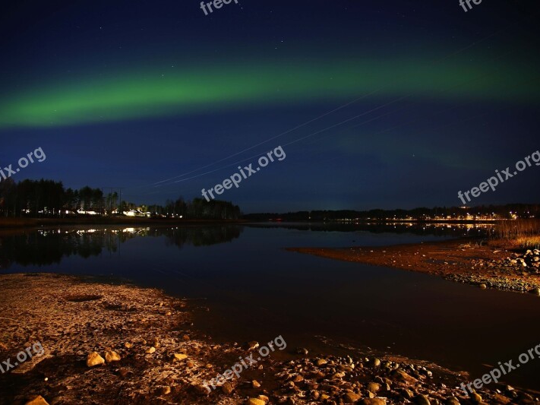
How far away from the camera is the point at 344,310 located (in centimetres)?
1173

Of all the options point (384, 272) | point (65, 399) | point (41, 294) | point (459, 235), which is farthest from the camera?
point (459, 235)

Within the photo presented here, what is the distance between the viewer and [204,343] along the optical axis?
8018 mm

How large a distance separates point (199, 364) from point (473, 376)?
5.48 meters

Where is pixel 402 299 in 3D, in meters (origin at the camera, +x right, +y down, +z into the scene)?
(5.11, 3.78, 13.14)

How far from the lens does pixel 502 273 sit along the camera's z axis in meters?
17.4

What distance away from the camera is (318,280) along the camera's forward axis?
1733cm

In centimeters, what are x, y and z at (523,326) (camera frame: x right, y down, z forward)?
(734, 359, 990)

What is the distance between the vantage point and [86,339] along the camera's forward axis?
7880 millimetres

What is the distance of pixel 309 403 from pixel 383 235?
57230 millimetres

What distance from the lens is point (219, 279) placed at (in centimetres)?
1747

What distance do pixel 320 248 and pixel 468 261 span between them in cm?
1325

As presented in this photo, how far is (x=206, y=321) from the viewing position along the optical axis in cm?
991

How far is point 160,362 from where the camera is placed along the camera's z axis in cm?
674

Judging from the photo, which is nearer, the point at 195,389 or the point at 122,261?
the point at 195,389

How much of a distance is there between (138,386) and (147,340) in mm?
2122

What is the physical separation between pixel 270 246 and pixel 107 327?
2903 centimetres

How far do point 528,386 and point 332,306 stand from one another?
20.8ft

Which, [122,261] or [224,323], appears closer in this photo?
[224,323]

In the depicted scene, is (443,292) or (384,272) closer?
(443,292)

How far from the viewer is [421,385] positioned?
20.1ft

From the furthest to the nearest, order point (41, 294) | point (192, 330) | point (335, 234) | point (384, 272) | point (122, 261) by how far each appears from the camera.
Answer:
point (335, 234) → point (122, 261) → point (384, 272) → point (41, 294) → point (192, 330)

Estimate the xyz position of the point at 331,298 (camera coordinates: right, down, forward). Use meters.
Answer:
(2.45, 3.84, 13.50)
